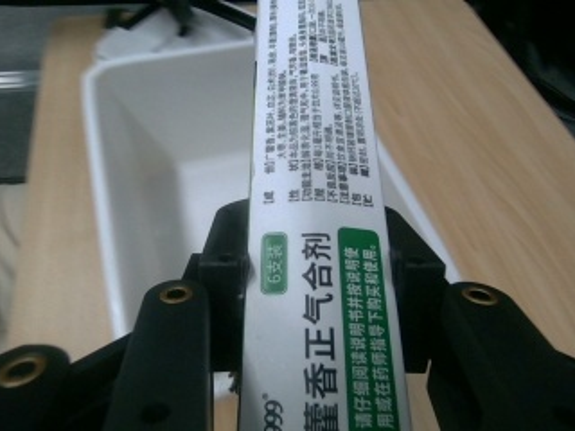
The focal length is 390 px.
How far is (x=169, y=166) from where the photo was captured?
37.3 centimetres

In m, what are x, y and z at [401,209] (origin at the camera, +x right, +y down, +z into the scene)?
(0.069, -0.004, 0.242)

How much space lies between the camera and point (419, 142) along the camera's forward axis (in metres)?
0.442

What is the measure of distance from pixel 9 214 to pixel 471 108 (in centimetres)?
53.2

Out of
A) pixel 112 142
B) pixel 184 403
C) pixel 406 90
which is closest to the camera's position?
pixel 184 403

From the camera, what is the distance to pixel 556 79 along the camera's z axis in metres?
1.430

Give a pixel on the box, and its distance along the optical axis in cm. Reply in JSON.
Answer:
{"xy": [313, 135], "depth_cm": 9.2}

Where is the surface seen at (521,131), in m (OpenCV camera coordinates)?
(0.274, -0.098, 0.471)

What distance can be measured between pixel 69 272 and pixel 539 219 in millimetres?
448

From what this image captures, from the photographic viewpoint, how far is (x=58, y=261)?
0.320 m

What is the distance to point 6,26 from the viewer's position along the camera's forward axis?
1.467 meters

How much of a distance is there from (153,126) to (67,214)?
11.4cm

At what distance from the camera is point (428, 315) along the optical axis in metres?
0.080

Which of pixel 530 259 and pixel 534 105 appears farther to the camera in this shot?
pixel 534 105

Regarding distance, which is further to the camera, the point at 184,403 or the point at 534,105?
the point at 534,105

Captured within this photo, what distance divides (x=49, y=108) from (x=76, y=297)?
0.225m

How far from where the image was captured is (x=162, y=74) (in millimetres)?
302

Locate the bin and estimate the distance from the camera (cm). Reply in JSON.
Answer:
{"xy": [108, 169], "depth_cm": 25.3}

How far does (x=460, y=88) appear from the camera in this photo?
1.633 ft
